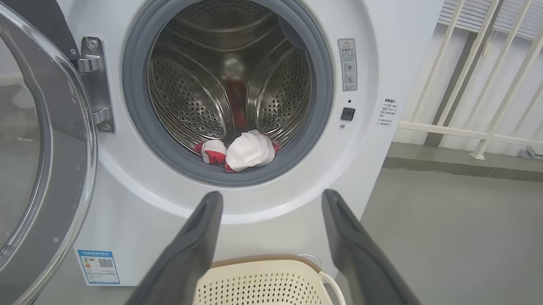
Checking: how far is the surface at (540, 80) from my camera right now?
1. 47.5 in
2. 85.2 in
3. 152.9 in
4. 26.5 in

1. 47.5 in

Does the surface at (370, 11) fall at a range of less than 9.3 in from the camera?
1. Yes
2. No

2. No

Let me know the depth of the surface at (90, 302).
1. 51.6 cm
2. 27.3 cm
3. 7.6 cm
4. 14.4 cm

1. 51.6 cm

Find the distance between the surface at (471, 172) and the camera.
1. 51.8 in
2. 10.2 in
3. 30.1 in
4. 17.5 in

1. 51.8 in

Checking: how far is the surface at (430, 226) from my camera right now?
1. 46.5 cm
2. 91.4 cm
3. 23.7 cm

2. 91.4 cm

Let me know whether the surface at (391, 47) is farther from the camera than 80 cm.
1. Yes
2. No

2. No

